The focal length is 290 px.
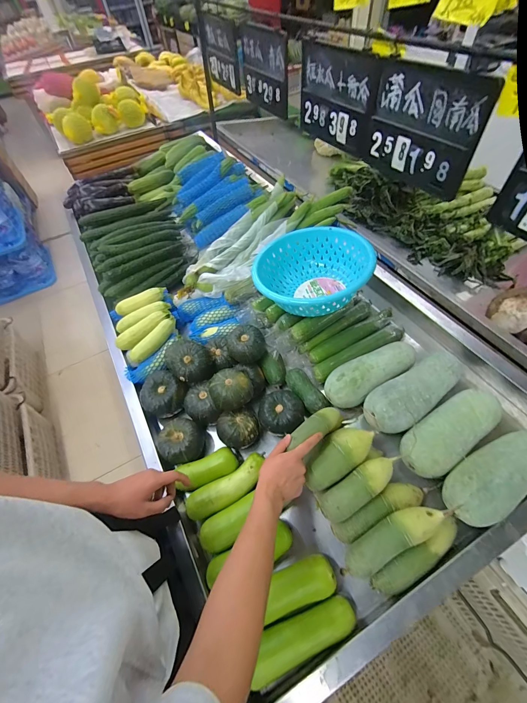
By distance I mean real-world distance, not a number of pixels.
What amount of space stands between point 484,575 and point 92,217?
1.707 meters

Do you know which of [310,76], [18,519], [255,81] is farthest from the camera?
[255,81]

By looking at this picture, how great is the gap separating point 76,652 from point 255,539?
0.252 metres

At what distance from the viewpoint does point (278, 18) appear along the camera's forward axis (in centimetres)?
89.3

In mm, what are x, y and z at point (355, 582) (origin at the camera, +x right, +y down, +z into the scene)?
(267, 671, 850)

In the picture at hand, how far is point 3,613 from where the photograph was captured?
226mm

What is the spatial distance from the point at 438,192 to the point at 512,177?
0.156 meters

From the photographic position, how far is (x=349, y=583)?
2.774 ft

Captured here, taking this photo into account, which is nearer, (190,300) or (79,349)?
(190,300)

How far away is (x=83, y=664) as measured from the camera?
0.226 m

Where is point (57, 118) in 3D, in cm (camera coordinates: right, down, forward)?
(-133.2, -150.5, 188.7)

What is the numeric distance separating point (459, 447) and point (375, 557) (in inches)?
10.47

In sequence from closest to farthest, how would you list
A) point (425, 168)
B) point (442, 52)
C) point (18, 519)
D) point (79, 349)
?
1. point (18, 519)
2. point (442, 52)
3. point (425, 168)
4. point (79, 349)

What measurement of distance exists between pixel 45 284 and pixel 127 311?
192.1 centimetres

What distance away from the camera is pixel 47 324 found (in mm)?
2084

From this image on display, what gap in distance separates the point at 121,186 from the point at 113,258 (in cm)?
58.4

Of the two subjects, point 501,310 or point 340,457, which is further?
point 501,310

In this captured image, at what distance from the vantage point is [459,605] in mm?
876

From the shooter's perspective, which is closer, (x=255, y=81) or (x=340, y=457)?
(x=340, y=457)

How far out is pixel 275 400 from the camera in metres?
0.731

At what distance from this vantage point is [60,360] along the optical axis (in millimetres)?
1903

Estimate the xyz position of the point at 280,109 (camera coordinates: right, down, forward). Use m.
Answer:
(0.065, -0.928, 1.120)

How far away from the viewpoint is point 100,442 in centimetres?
166.8
